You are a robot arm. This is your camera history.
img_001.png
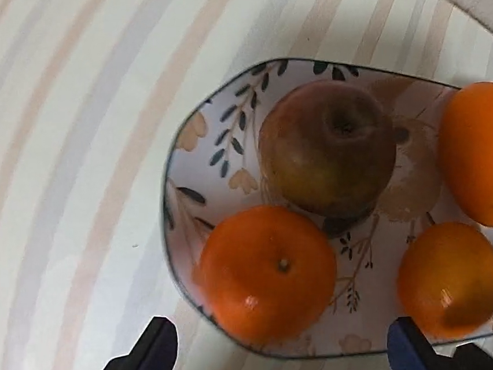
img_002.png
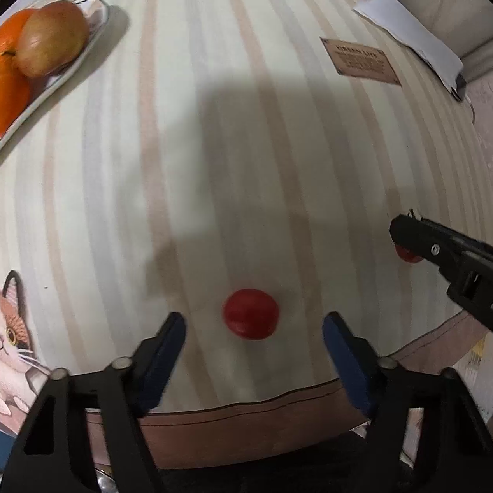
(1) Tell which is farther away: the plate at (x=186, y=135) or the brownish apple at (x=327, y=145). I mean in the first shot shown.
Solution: plate
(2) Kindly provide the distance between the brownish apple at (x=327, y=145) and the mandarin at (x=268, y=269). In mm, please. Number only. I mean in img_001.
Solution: 55
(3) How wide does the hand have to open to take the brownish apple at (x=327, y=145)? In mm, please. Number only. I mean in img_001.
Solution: 61
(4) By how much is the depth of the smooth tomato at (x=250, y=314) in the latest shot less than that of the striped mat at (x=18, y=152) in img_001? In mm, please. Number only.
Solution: 36
